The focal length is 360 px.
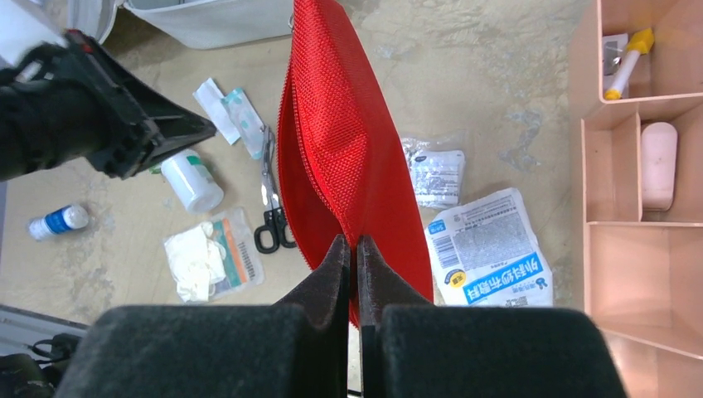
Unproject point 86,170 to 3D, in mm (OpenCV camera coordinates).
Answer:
(-394, -50, 516)

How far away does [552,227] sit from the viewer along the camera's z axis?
320 millimetres

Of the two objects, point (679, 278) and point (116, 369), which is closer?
point (116, 369)

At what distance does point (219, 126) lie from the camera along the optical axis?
1.427 ft

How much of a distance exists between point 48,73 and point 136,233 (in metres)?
0.267

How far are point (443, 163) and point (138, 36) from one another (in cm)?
45.8

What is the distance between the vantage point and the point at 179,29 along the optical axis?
400mm

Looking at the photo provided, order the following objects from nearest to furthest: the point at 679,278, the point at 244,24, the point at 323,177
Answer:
the point at 323,177 < the point at 679,278 < the point at 244,24

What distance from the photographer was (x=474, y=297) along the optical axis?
12.76 inches

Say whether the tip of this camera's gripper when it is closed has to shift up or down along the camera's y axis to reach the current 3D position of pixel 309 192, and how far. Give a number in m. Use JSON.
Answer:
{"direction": "up", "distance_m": 0.021}

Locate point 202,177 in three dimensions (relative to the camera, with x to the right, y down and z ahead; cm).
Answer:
(-17.7, -3.1, 40.8)

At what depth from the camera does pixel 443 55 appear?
357 mm

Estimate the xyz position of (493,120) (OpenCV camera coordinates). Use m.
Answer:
(0.128, -0.080, 0.339)

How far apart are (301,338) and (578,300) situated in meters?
0.324

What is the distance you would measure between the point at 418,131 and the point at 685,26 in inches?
8.17

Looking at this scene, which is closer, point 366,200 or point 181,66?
point 366,200

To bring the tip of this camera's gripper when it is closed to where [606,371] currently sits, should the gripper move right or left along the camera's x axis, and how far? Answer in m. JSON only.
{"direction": "right", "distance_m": 0.023}

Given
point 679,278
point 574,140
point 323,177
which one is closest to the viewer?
point 323,177

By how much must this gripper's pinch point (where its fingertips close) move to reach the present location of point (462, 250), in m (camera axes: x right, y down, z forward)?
(0.096, 0.027, 0.178)

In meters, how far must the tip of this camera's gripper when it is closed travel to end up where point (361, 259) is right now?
0.037

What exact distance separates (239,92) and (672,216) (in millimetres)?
435

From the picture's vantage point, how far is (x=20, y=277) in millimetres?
556

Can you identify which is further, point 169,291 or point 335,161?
point 169,291

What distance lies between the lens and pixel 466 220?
32.8 centimetres

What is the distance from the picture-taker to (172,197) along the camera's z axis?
1.514ft

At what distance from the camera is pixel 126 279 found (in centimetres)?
48.4

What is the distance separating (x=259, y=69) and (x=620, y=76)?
357 millimetres
